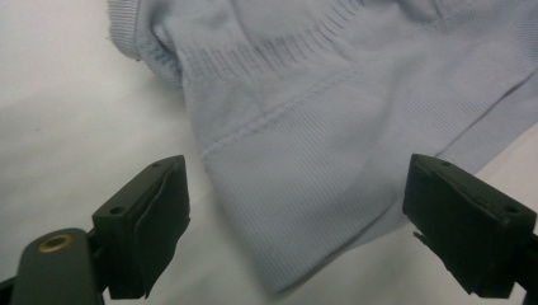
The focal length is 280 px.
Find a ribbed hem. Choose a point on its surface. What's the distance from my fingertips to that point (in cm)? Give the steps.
Where the fingertips would meet: pixel (292, 170), depth: about 11.4 cm
Ribbed hem: pixel (119, 15), depth: about 10.5 cm
Ahead = object depth - fingertip depth = 10.5 - 11.4 = -0.9 cm
Right of the fingertips: about -6.7 cm
Down from the fingertips: about -6.0 cm
Distance = sqrt(ahead^2 + right^2 + down^2) = sqrt((-0.9)^2 + (-6.7)^2 + (-6.0)^2) = 9.0 cm
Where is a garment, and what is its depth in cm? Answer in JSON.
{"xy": [331, 85], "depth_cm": 12.8}
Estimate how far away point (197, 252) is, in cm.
11.2
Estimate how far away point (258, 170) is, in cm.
10.0
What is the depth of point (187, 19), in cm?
12.0
